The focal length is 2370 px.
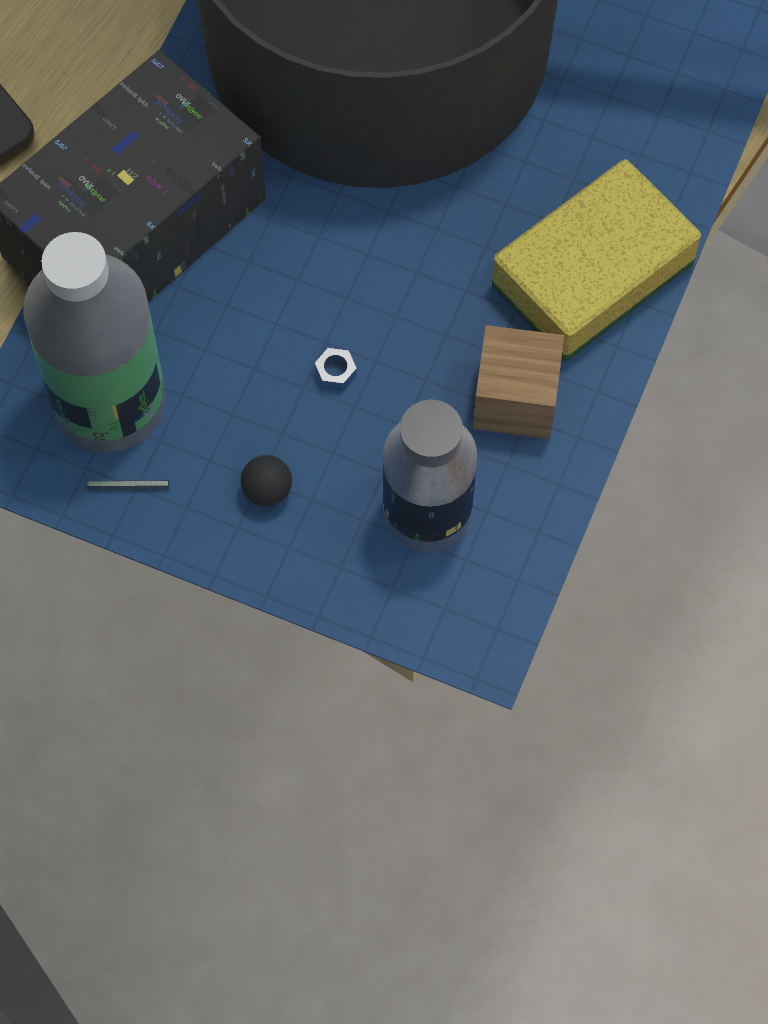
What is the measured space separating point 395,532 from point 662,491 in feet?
3.133

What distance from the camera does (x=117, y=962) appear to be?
6.480ft

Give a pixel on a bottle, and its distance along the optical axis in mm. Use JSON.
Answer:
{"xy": [95, 345], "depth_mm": 1138}

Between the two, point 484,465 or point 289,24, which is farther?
point 289,24

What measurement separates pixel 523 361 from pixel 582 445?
0.060 metres

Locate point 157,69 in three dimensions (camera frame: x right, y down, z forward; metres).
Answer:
(-0.120, -0.234, 1.254)

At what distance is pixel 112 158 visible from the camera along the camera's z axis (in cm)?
123.3

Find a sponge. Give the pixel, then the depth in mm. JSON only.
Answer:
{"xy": [595, 258], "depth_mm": 1248}

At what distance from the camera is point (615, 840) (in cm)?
201.5

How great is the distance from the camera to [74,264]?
1110 mm

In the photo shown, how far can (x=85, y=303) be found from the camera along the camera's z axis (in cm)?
112.2

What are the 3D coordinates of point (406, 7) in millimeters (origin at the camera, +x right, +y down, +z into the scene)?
(13, -286, 1342)

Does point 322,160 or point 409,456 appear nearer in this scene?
point 409,456

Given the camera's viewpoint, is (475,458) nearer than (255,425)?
Yes

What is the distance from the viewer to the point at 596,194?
126.3 centimetres

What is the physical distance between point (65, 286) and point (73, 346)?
0.135 ft

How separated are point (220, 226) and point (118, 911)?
876 mm

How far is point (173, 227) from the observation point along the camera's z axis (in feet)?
4.050

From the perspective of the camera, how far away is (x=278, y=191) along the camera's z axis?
1302mm
